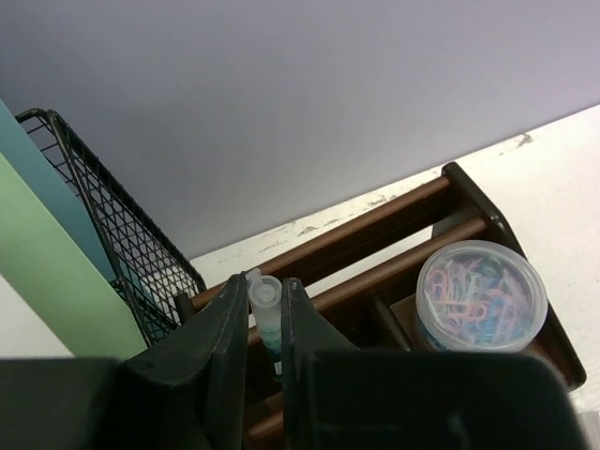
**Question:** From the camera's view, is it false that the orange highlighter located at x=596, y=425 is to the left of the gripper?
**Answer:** yes

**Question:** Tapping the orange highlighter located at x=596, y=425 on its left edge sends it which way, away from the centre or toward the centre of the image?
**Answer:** away from the centre

